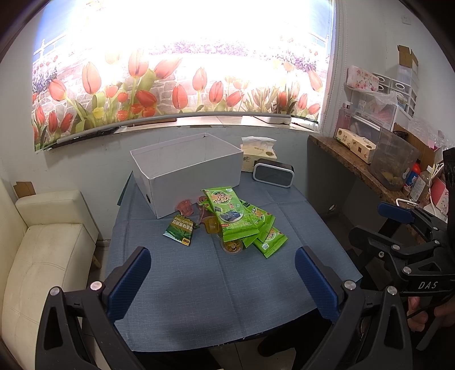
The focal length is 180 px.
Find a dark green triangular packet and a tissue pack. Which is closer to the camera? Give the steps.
Dark green triangular packet: pixel (180, 228), depth ≈ 39.1 cm
Tissue pack: pixel (258, 155), depth ≈ 59.9 cm
Comparison: 39.1 < 59.9
Closer: dark green triangular packet
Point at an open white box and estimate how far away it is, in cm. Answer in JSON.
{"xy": [187, 170], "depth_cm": 40.9}
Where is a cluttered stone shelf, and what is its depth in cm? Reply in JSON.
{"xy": [369, 170], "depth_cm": 52.9}
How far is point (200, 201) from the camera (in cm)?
44.3
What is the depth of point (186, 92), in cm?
57.5
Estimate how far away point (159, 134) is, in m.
0.664
